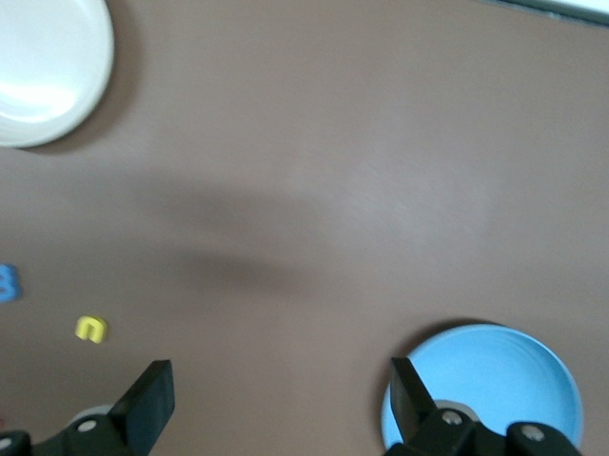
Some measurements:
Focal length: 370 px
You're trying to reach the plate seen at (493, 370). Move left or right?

right

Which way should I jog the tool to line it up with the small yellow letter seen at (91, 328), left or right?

left

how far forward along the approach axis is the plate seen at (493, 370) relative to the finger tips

about 208 mm

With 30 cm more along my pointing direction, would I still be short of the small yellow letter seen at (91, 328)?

no

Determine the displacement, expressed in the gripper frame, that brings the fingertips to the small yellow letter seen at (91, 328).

left 213 mm, down 69 mm, forward 215 mm

